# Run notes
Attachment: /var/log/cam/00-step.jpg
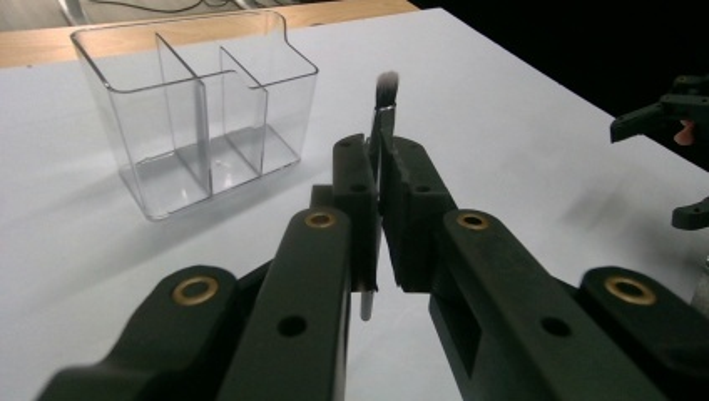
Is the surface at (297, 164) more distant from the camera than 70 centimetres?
No
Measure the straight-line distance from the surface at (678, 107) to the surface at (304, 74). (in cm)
Approximately 30.7 centimetres
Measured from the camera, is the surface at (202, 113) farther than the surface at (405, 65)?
No
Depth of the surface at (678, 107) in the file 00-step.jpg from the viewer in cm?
Approximately 29.9 centimetres
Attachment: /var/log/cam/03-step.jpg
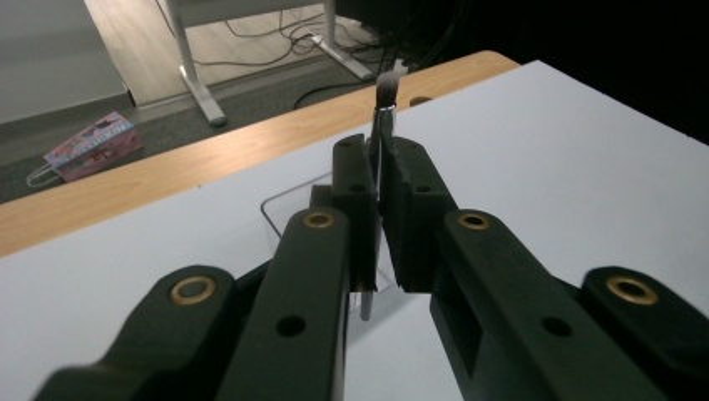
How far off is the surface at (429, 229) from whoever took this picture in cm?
Approximately 8.9 centimetres
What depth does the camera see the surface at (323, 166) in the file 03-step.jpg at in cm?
Approximately 41.9 centimetres
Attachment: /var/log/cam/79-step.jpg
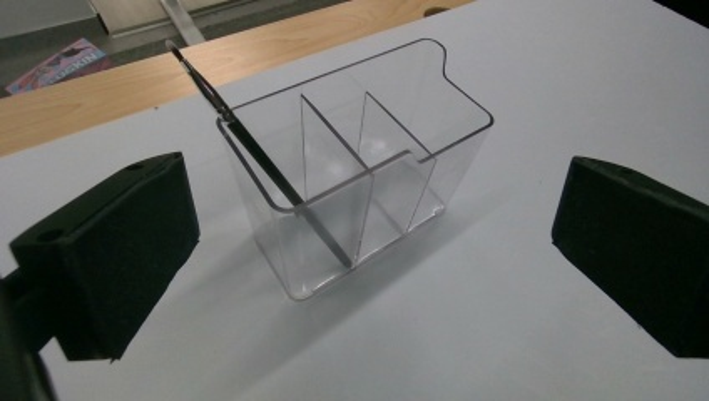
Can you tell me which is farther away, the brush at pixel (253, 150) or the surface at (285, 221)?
The brush at pixel (253, 150)
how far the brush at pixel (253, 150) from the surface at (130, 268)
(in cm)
Approximately 10.4 centimetres
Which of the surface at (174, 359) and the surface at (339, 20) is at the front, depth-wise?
The surface at (174, 359)
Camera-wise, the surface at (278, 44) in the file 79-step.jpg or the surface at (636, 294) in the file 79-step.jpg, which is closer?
The surface at (636, 294) in the file 79-step.jpg
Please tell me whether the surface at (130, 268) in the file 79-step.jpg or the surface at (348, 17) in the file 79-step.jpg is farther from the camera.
The surface at (348, 17) in the file 79-step.jpg
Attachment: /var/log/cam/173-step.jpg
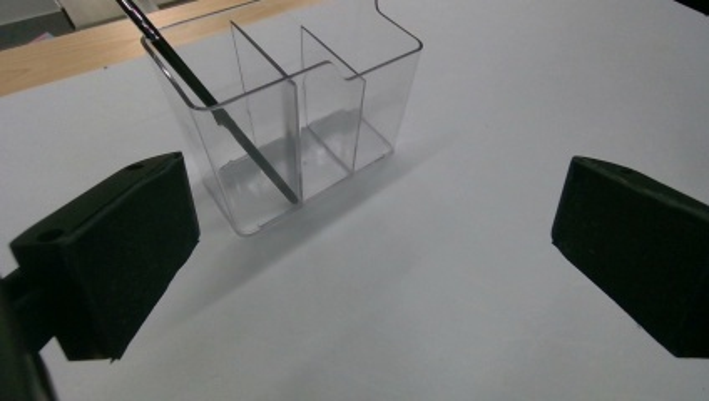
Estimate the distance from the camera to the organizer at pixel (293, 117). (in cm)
Approximately 16.8 centimetres
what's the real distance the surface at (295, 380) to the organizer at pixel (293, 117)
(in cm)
Approximately 12.7 centimetres
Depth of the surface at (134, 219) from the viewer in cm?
Approximately 6.8 centimetres
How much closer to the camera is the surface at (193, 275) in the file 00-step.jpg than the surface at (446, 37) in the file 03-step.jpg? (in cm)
143.2 centimetres
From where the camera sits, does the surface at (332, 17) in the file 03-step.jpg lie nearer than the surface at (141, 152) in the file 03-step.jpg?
No
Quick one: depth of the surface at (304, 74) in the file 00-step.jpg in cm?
Approximately 25.8 centimetres
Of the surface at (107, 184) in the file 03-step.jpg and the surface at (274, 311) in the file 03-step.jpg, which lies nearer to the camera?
The surface at (274, 311) in the file 03-step.jpg
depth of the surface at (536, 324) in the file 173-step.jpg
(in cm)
Approximately 20.4 centimetres
